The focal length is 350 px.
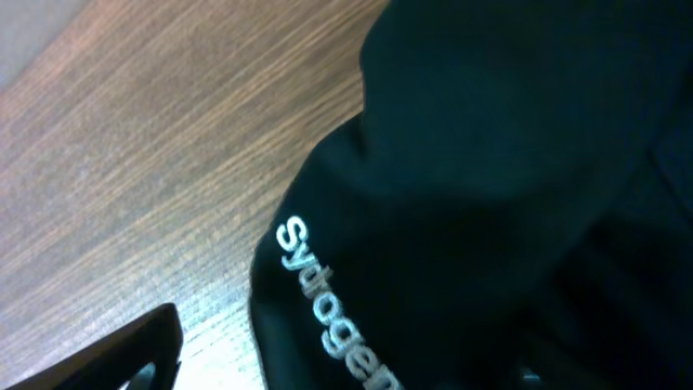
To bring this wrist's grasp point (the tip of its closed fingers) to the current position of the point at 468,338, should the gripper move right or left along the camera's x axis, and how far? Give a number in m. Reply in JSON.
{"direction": "right", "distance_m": 0.034}

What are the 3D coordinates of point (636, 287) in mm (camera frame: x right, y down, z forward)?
(78, 25, 92)

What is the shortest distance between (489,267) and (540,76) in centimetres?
5.5

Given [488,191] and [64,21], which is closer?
[488,191]

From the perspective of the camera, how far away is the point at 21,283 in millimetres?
163

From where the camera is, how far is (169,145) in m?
0.148

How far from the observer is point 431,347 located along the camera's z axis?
94mm

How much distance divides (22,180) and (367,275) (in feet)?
0.608

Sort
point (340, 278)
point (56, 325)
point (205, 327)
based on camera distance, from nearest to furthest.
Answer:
point (340, 278)
point (205, 327)
point (56, 325)

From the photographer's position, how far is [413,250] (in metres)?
0.095

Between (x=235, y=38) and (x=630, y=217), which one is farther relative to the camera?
(x=235, y=38)

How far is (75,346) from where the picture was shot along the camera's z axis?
0.148m

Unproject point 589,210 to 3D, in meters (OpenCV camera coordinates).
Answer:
(0.068, 0.005, 0.096)

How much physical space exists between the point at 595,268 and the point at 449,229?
4.1 cm

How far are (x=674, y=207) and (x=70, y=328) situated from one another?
0.221 m

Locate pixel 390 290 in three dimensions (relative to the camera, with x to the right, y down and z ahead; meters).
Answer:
(0.012, 0.026, 0.093)

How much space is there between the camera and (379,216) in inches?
3.85

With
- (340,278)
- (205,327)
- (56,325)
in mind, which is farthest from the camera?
(56,325)

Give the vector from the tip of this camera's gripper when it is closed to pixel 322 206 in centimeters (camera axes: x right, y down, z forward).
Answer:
(-0.6, -3.1, 0.6)

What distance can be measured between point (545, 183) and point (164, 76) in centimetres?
15.5

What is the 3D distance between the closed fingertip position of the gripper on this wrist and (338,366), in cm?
1.1

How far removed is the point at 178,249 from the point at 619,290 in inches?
5.79

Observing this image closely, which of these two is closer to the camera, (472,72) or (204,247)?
(472,72)

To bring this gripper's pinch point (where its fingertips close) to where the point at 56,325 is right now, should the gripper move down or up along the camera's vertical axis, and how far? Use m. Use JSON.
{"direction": "down", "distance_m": 0.023}

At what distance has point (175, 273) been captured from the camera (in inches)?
5.44

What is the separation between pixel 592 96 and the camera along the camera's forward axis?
3.75 inches

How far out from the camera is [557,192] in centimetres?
9.6
